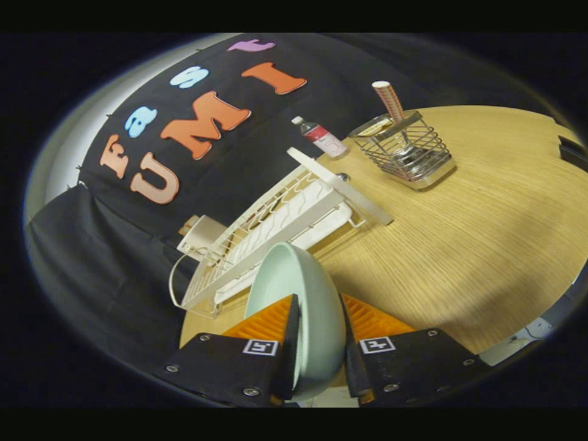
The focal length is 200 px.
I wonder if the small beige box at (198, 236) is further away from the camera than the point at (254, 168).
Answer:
Nope
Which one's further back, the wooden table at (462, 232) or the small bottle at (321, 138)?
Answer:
My answer is the small bottle.
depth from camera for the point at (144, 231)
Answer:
I'd estimate 93.1 cm.
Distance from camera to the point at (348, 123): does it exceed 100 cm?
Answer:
Nope
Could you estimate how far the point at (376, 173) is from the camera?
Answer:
I'd estimate 31.0 cm.
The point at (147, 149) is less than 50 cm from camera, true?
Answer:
Nope
